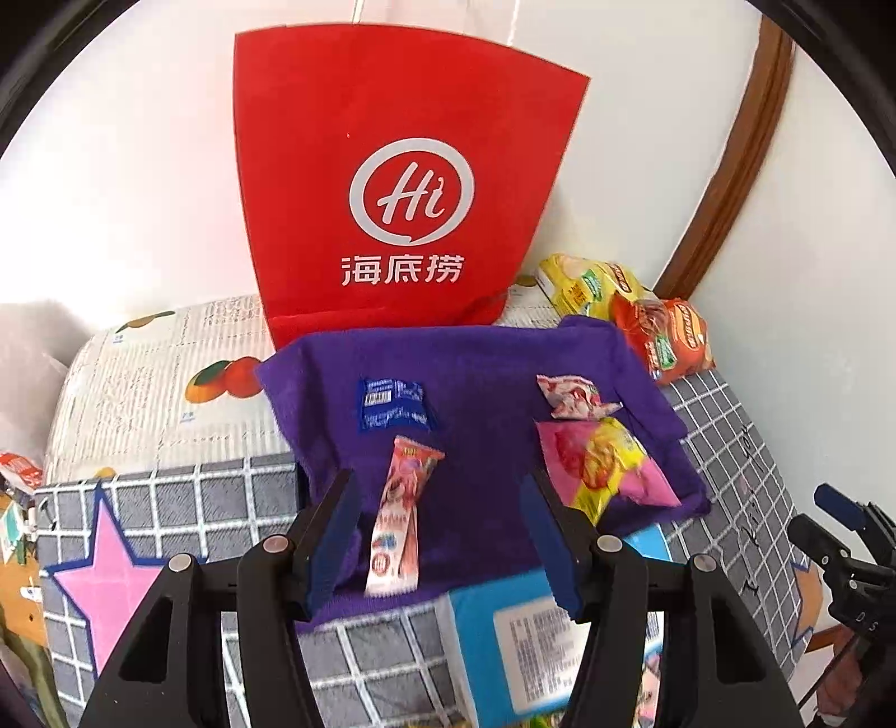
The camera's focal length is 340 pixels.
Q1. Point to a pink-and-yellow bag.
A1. <605, 471>

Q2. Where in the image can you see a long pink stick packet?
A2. <398, 521>

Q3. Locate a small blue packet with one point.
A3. <395, 405>

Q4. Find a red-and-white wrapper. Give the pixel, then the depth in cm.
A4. <572, 396>, 28.8cm

